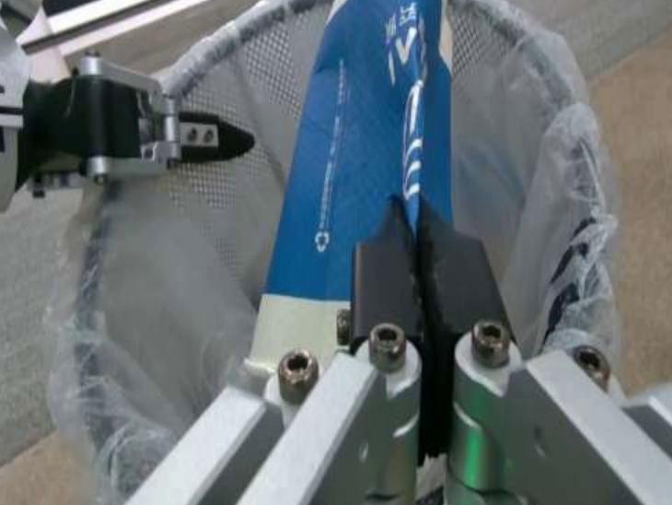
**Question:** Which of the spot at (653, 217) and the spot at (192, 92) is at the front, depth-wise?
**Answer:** spot at (192, 92)

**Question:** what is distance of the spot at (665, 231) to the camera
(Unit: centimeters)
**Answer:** 62.7

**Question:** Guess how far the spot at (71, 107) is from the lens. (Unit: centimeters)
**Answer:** 21.0

